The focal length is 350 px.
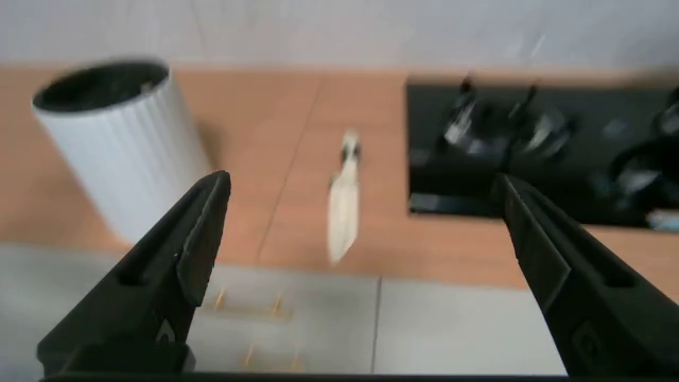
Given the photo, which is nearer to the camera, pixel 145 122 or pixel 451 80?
pixel 145 122

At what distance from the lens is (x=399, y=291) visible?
0.427 m

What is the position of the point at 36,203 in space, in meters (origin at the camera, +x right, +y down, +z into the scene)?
(-0.477, 0.019, 0.548)

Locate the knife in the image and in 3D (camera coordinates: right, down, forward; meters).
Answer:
(344, 198), at (0.010, 0.012, 0.516)

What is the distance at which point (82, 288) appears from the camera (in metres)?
0.443

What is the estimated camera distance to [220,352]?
1.258ft

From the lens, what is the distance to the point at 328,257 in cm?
46.1

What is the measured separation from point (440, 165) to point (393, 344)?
1.011ft

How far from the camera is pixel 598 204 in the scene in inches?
19.89

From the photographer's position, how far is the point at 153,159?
1.337ft

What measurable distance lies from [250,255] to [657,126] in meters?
0.744

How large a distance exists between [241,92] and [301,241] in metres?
0.434

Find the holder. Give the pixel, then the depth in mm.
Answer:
[125, 143], 379 mm

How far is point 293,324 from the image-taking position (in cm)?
40.2

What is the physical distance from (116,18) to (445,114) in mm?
846

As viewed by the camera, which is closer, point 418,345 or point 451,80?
point 418,345

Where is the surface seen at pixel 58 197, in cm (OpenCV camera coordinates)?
(-44.6, 1.1, 55.3)

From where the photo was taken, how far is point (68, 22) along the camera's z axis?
2.937 ft

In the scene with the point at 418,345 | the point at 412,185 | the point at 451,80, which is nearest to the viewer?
the point at 418,345
